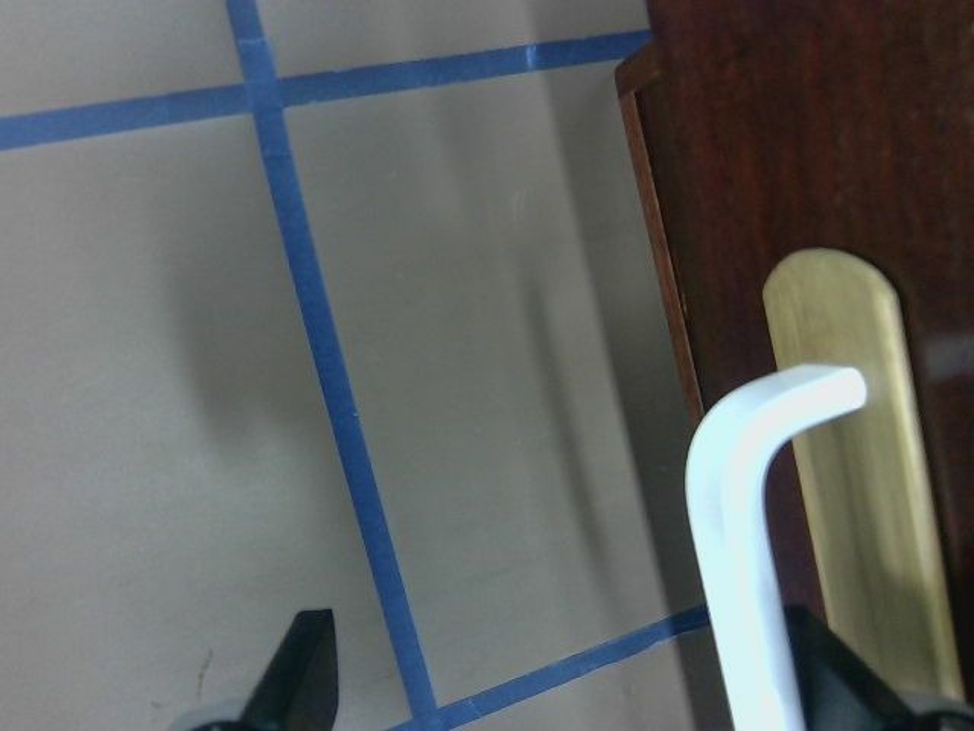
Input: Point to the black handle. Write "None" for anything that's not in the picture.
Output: None
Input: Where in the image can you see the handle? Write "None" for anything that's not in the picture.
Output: 746,520
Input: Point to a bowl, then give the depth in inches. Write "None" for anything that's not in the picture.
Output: None
